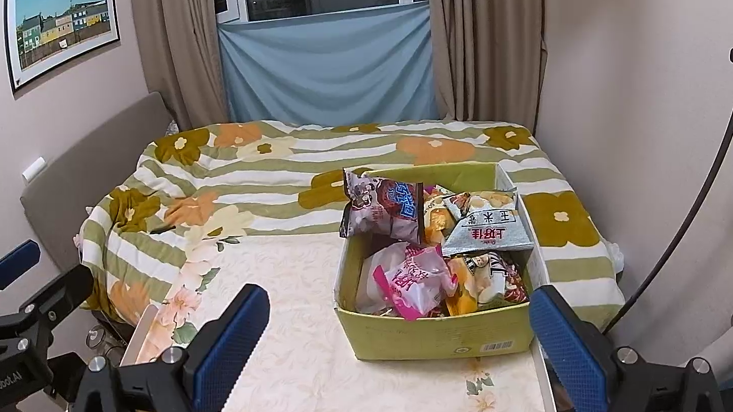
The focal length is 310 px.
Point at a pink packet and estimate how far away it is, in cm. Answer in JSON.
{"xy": [419, 283], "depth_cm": 32.8}
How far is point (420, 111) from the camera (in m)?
1.714
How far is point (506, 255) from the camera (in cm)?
38.2
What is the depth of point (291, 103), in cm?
167.0
